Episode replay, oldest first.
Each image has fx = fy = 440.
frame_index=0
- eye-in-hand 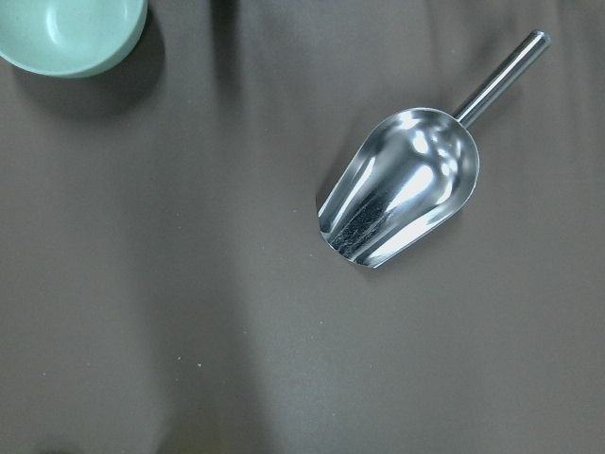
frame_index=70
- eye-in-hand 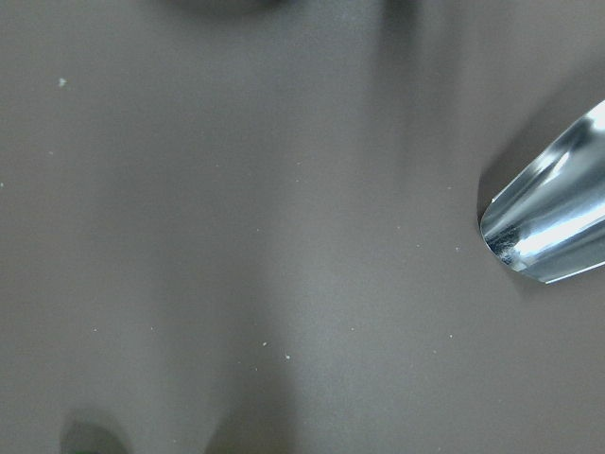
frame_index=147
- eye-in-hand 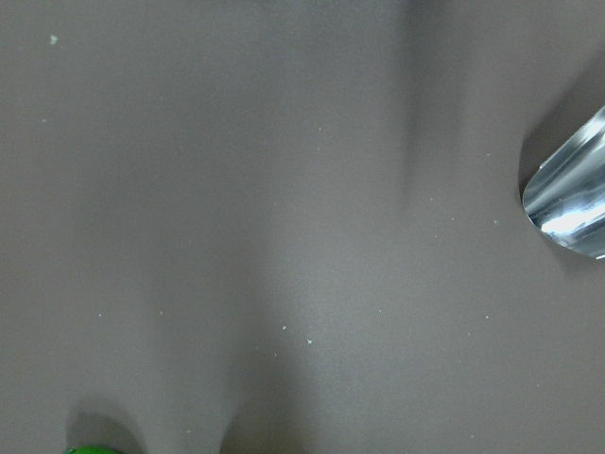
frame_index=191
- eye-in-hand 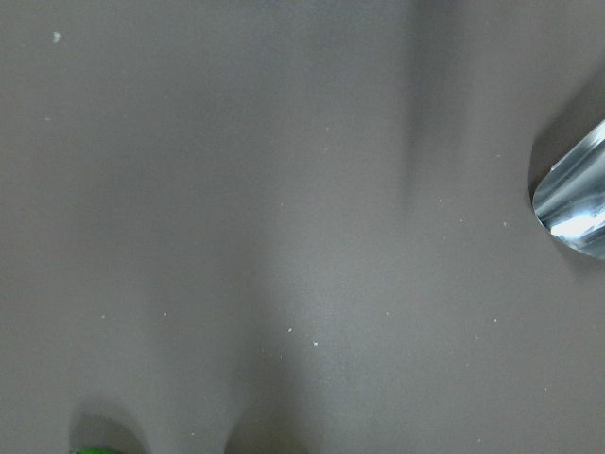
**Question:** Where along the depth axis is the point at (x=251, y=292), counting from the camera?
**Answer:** 284 mm.

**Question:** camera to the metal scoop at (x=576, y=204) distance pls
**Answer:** 259 mm.

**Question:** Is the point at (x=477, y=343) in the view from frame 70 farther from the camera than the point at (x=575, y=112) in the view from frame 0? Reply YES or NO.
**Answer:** NO.

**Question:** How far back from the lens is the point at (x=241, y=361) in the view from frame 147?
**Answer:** 296 mm.

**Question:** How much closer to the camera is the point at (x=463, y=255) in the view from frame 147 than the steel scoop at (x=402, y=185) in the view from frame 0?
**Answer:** 92 mm.

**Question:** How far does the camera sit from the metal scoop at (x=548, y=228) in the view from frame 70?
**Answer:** 287 mm.

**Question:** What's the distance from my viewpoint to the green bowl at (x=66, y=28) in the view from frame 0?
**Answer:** 378 mm.

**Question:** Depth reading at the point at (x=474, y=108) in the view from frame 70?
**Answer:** 293 mm.

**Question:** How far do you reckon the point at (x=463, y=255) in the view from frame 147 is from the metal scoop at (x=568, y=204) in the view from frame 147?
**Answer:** 68 mm.

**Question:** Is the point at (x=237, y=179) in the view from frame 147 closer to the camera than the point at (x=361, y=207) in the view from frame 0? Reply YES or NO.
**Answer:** YES.

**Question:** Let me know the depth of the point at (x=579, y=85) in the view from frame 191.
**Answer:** 259 mm.

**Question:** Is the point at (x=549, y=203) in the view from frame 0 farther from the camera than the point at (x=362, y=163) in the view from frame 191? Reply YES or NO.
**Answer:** YES.

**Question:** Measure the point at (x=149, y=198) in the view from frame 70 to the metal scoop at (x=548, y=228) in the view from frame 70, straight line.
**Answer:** 270 mm.

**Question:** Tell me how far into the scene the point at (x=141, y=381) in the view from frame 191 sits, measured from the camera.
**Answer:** 296 mm.

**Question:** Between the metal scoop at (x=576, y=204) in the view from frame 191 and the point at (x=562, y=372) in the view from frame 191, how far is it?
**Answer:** 115 mm.

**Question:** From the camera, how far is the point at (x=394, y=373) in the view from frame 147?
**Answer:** 295 mm.

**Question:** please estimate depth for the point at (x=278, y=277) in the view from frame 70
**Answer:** 309 mm.

